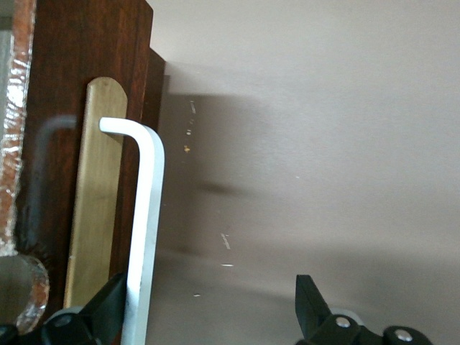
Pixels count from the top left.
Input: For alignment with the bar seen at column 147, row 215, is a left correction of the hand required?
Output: Yes.
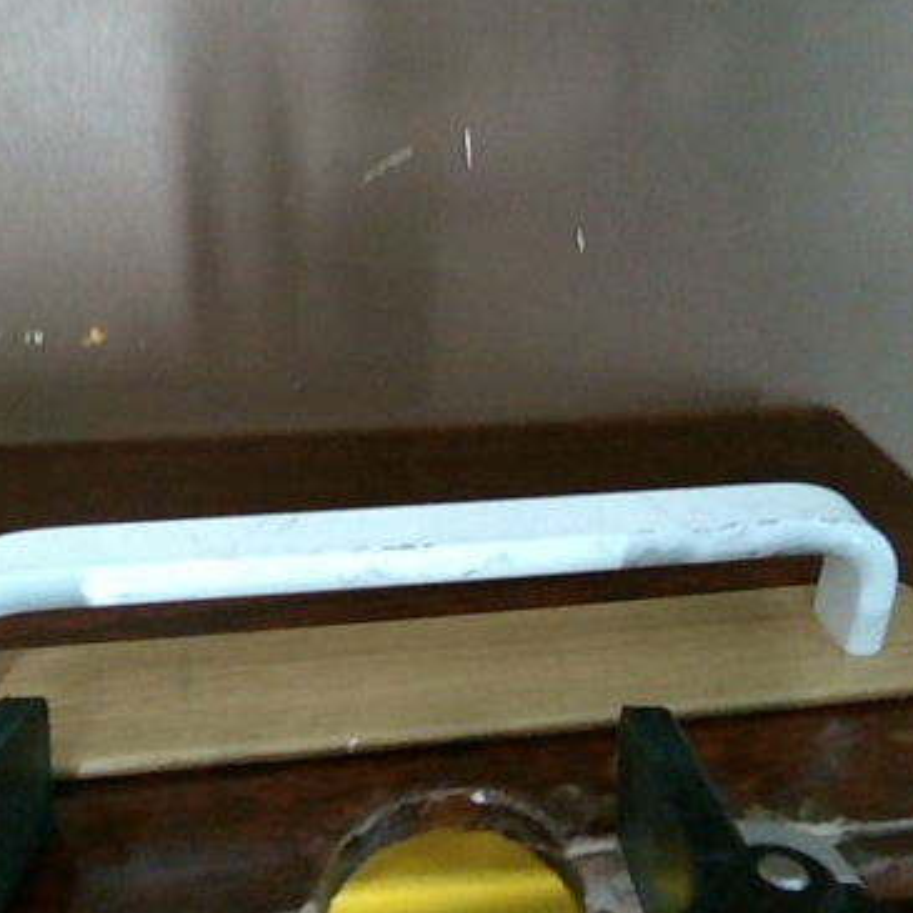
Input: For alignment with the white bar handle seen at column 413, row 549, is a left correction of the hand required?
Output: No.
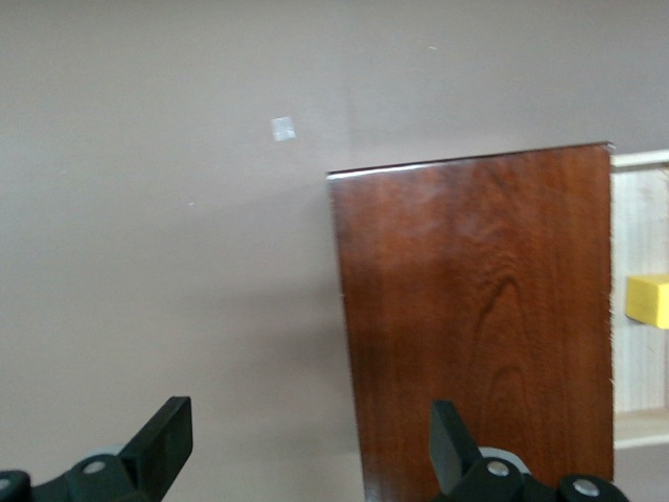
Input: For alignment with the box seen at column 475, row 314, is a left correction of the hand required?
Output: No.
